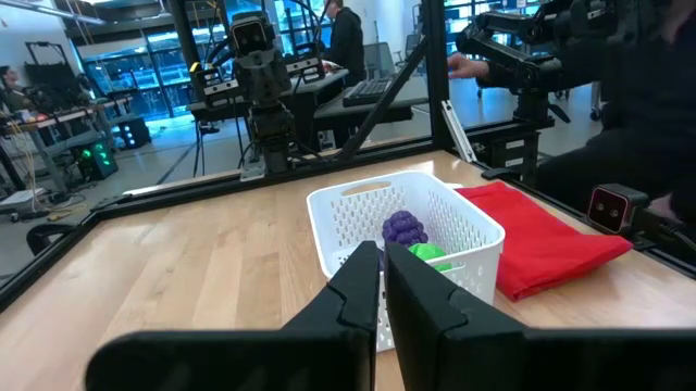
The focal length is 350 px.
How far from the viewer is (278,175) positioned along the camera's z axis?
0.733m

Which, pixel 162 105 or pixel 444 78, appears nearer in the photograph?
pixel 444 78

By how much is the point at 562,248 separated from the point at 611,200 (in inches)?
3.58

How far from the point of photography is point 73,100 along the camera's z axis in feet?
12.532

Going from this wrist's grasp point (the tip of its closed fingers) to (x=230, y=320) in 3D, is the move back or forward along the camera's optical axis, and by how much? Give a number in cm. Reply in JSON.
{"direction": "forward", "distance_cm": 25.3}

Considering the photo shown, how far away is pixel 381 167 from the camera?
0.726 m

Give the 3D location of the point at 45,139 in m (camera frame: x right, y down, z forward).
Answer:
(-3.157, -0.615, 3.595)

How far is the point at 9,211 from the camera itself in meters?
3.375

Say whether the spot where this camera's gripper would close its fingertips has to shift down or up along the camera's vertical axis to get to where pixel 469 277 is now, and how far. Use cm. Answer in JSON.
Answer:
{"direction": "down", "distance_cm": 4.2}

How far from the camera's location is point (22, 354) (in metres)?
0.362

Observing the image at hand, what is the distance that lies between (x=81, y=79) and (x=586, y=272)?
196.86 inches

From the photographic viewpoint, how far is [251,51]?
1.690 ft

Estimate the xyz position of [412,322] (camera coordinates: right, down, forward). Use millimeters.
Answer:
(13, 27, 76)

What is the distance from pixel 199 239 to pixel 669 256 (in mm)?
585

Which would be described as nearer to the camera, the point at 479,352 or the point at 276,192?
the point at 479,352

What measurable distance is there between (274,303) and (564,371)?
0.369 meters

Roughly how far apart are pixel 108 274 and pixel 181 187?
0.303 meters

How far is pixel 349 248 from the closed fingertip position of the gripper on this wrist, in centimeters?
33.9

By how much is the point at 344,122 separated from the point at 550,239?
2.591 feet

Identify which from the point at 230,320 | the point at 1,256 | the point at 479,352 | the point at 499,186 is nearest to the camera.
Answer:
the point at 479,352

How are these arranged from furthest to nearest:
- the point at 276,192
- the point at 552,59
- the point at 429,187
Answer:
the point at 552,59 > the point at 276,192 > the point at 429,187

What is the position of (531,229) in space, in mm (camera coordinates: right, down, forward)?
(208, 35, 405)

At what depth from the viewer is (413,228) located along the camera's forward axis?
1.274ft

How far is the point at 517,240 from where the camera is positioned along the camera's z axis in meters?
0.387

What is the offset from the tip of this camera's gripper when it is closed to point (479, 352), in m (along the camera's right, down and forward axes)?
(0.007, 0.002, -0.062)

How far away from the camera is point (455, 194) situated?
0.352m

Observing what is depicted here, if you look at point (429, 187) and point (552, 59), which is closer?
point (429, 187)
